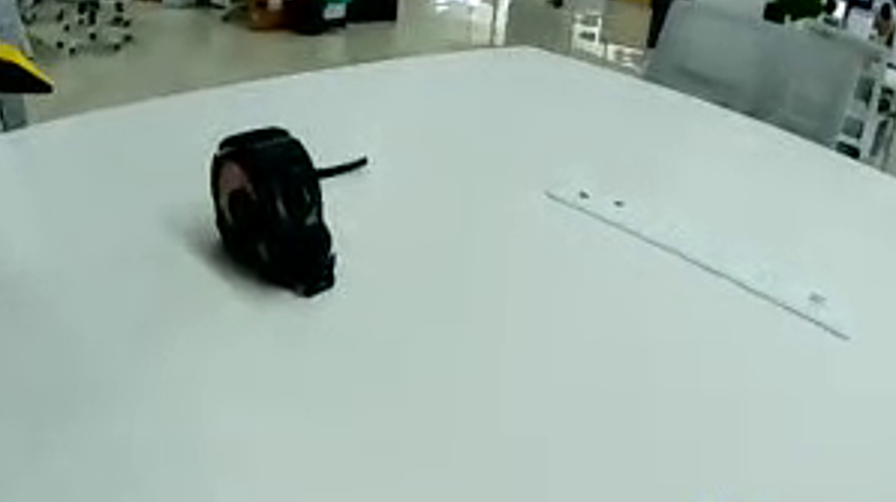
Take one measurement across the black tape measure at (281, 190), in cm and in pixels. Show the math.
Physical size ≈ 8.8 cm
Edges: (259, 274), (294, 141)
Size in the image = √((294 - 259)² + (274 - 141)²) = 138 px
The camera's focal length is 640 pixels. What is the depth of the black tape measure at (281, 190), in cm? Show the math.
Distance from the camera = focal length × physical size / size in the image = 640 × 8.8 / 138 = 40.8 cm
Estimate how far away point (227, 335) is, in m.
0.355
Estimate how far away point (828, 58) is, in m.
0.949
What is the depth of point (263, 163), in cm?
38.1
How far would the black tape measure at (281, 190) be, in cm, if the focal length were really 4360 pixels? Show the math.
Distance from the camera = focal length × physical size / size in the image = 4360 × 8.8 / 138 = 278.0 cm
